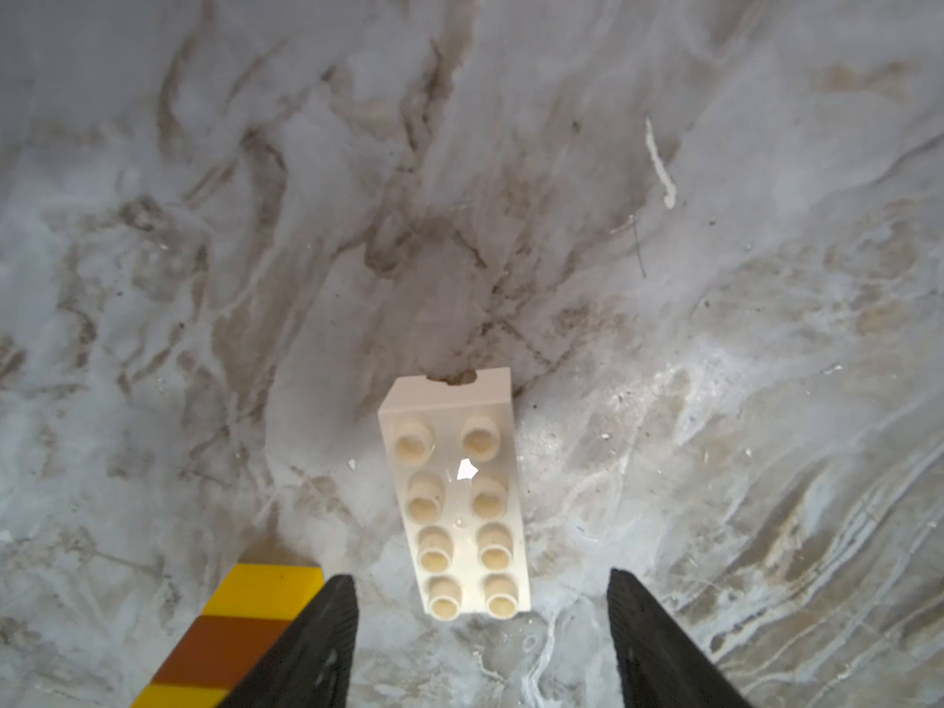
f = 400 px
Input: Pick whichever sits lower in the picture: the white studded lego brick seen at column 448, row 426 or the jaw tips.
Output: The jaw tips.
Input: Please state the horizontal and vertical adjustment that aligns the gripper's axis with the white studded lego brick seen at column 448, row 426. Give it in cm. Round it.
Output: Left by 1cm, then up by 3cm.
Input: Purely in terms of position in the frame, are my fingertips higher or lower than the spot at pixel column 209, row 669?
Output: Higher.
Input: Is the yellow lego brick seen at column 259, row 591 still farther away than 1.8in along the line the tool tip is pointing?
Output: Nope.
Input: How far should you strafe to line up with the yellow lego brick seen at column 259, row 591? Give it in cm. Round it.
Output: Left by 7cm.
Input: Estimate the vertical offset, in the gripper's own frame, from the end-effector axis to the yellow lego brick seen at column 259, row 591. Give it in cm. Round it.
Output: Down by 3cm.
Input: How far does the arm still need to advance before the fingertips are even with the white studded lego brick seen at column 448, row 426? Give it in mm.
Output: Around 16mm.
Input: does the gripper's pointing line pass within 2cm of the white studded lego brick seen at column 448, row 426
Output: Nope.
